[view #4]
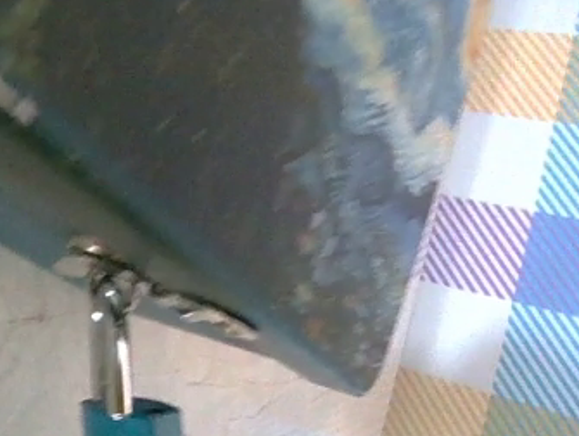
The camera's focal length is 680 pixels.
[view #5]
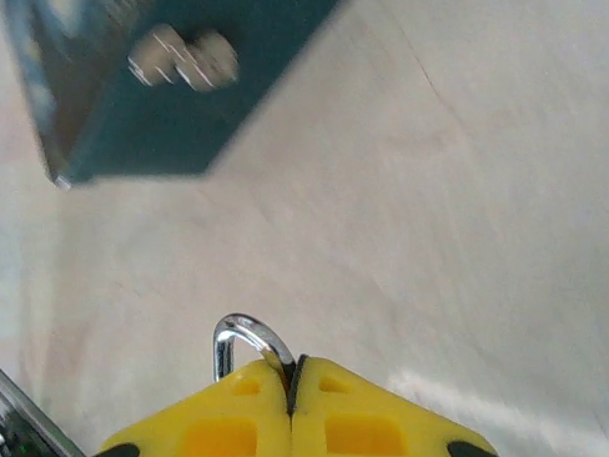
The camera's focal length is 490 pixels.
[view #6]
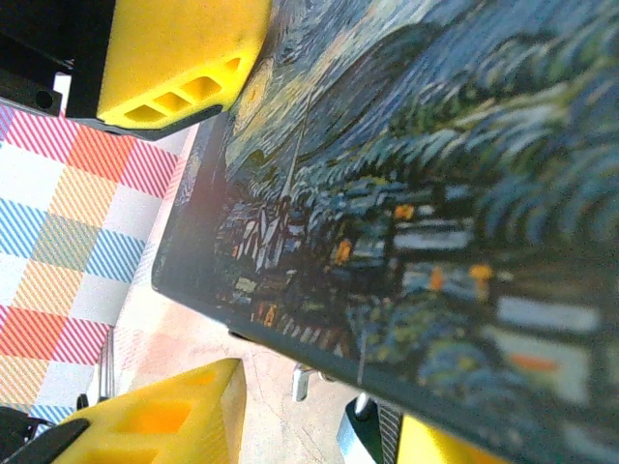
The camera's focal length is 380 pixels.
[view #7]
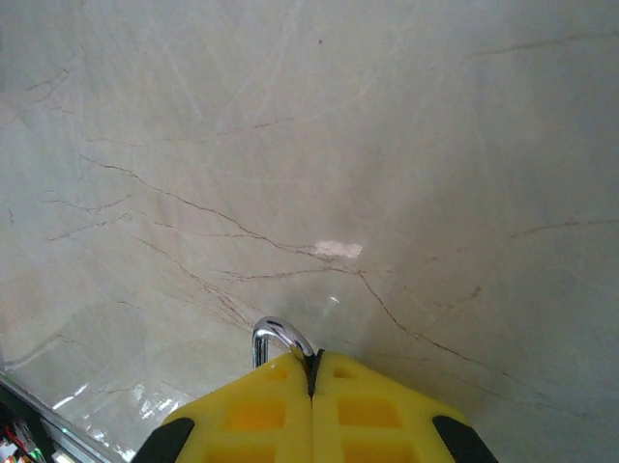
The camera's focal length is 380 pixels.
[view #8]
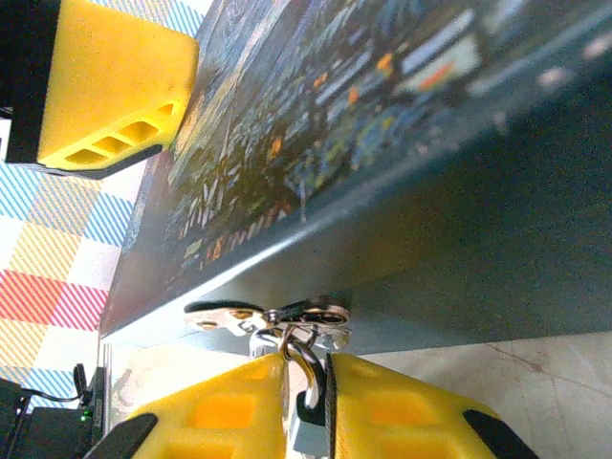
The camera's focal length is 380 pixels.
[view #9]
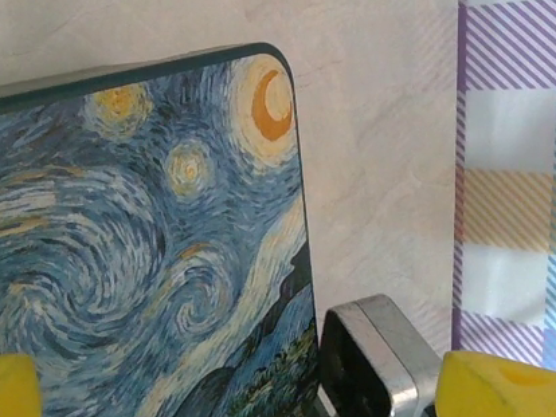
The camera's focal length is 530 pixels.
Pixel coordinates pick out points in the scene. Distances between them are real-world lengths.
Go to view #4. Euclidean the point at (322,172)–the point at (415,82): 4.6 cm
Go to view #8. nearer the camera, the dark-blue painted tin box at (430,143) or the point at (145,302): the dark-blue painted tin box at (430,143)
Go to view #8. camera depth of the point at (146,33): 11.1 cm
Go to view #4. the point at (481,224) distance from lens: 67.9 cm
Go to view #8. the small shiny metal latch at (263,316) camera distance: 8.5 cm
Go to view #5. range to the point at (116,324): 33.7 cm
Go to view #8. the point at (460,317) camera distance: 7.7 cm
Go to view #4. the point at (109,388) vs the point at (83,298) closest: the point at (109,388)
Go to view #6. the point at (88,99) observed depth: 12.1 cm
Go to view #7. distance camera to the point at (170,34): 8.7 cm
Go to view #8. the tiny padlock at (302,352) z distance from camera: 9.3 cm
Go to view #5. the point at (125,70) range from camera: 16.1 cm
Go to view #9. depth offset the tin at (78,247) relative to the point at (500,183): -49.5 cm
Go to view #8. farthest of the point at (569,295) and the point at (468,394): the point at (468,394)
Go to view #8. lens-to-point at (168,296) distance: 8.3 cm
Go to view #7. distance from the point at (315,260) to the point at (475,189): 3.9 cm
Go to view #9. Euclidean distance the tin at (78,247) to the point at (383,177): 32.3 cm
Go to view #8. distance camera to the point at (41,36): 12.5 cm
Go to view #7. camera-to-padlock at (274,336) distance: 10.2 cm
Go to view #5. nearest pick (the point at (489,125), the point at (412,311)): the point at (489,125)
